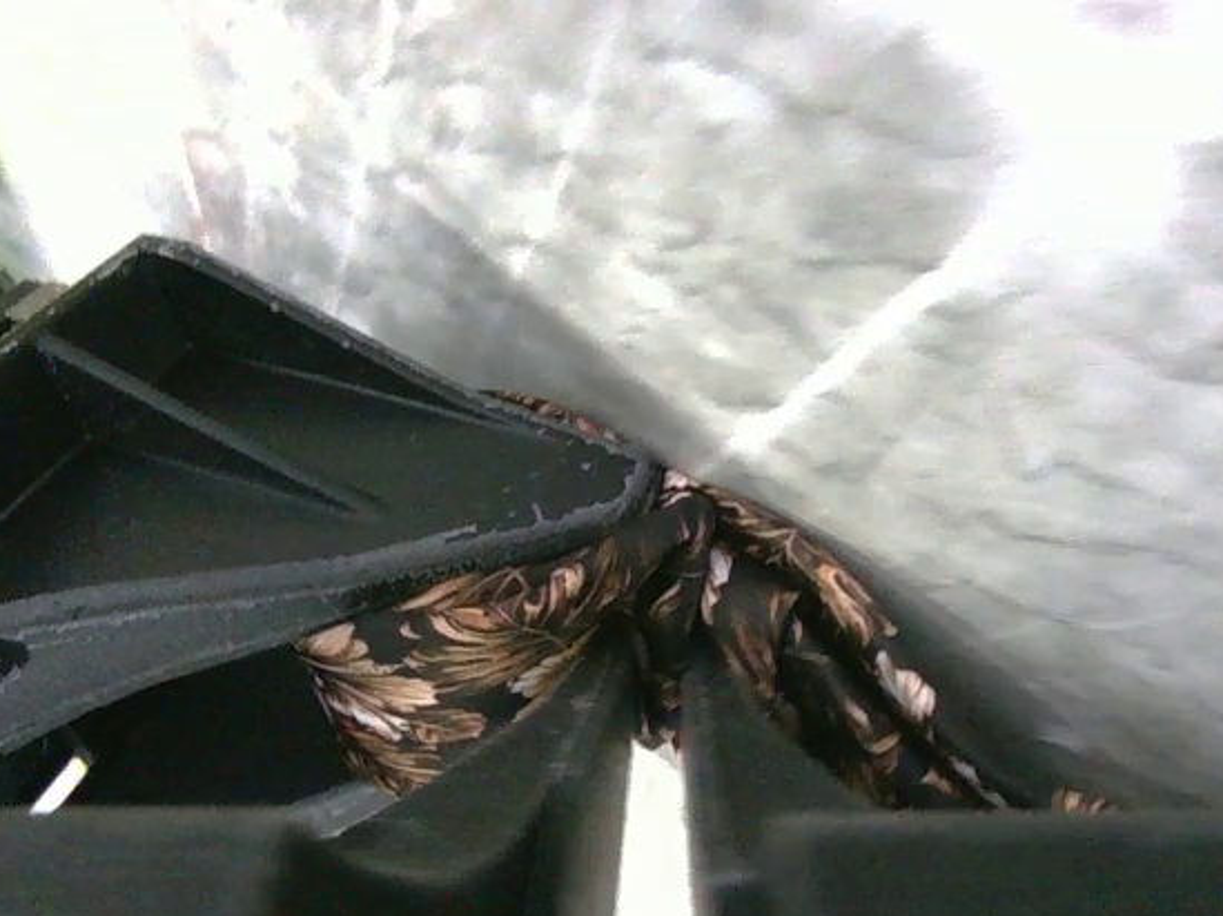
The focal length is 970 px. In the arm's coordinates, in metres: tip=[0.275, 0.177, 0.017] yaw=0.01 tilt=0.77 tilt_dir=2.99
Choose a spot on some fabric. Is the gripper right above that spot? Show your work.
Fabric: at (431, 669)
Going straight down, the gripper lands at: (657, 651)
Gap right in the image ≈ -0.010 m
Gap up in the image ≈ 0.015 m
Image right, in the arm's axes = (cos(yaw), sin(yaw)) = (cos(0.01), sin(0.01)) = (1.000, 0.010)
Image up, in the arm's axes = (-sin(yaw), cos(yaw)) = (-0.010, 1.000)
Move = gap right × image right + gap up × image up = -0.010 × (1.000, 0.010) + 0.015 × (-0.010, 1.000) = (-0.010, 0.015) m
Target = tip + move = (0.275, 0.177) + (-0.010, 0.015) = (0.265, 0.192) m
Length of the move = √((-0.010)² + 0.015²) = 0.018 m
Lined up (within 0.02 m)? 0.018 < 0.02, so yes
